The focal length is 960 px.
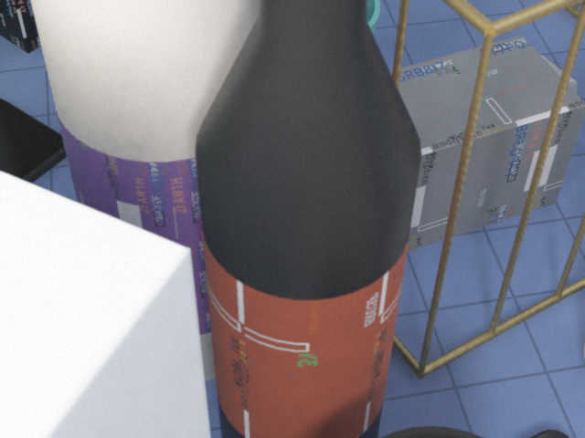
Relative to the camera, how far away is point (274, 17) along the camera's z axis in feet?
0.887

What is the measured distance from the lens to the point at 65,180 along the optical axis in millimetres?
568

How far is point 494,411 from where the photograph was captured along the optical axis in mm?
468

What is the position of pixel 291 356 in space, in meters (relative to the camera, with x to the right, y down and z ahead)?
(-0.001, 0.050, 0.351)

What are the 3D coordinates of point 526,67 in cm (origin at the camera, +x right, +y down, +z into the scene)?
(12.6, -8.2, 52.1)

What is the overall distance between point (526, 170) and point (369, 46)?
0.854 ft

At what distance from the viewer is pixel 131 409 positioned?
6.84 inches

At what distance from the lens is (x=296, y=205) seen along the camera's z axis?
0.295m

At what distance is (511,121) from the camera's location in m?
0.492

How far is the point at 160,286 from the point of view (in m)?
0.167

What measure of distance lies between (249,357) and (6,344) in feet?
0.687

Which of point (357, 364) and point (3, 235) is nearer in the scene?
point (3, 235)

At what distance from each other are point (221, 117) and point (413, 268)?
24.9cm

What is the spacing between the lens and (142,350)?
16.9 cm

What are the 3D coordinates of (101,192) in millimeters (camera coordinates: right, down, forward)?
(-76, -11, 383)

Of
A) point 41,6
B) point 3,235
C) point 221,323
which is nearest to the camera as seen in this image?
point 3,235

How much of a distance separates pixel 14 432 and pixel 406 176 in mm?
186

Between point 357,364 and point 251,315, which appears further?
point 357,364

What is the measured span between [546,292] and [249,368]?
0.702ft

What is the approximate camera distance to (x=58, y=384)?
6.01 inches

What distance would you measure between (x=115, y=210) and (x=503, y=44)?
0.841 ft

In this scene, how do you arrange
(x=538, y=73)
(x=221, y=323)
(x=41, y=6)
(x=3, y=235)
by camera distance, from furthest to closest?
(x=538, y=73) > (x=221, y=323) > (x=41, y=6) > (x=3, y=235)

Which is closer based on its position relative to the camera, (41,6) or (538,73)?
(41,6)
